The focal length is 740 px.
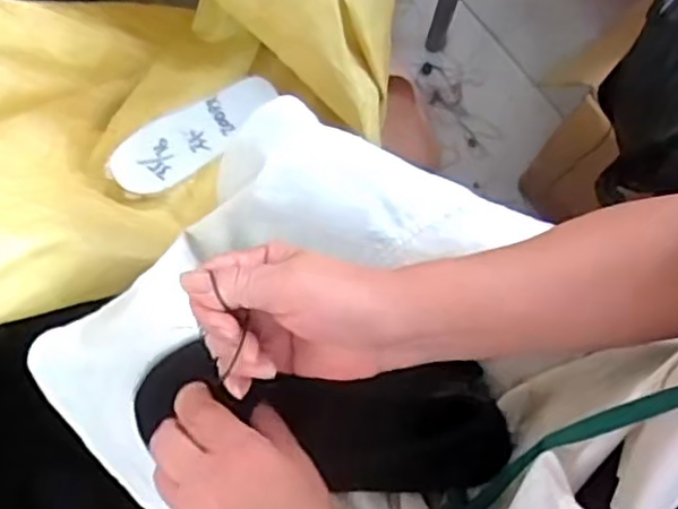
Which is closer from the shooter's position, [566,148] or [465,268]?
[465,268]

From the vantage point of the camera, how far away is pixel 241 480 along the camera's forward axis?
1.284ft

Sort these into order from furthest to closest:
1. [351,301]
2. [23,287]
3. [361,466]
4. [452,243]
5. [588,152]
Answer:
[588,152] → [23,287] → [452,243] → [361,466] → [351,301]

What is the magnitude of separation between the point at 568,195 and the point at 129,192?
49.2 cm

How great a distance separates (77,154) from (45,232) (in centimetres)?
18.9

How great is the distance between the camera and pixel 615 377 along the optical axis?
0.47 m

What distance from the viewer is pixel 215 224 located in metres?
0.56

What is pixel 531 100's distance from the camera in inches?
41.19

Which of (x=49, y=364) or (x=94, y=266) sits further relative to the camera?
(x=94, y=266)

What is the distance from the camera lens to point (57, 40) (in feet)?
2.66

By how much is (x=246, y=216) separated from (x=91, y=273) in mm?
213

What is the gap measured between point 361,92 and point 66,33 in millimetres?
342

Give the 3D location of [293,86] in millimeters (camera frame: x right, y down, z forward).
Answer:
(-50, -185, 800)

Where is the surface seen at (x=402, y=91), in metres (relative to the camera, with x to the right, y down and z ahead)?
(0.088, -0.228, 1.010)

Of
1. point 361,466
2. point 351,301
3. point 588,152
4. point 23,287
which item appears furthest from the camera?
point 588,152

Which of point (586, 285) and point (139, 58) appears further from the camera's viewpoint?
point (139, 58)

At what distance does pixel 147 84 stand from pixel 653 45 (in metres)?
0.56

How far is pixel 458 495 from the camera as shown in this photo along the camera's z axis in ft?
1.60

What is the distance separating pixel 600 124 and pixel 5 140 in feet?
2.10

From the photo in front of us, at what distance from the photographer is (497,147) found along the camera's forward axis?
3.402ft

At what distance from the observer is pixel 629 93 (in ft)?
2.39

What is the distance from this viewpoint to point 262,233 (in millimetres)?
540

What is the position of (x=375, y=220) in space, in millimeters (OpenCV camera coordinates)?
(26, -25, 522)
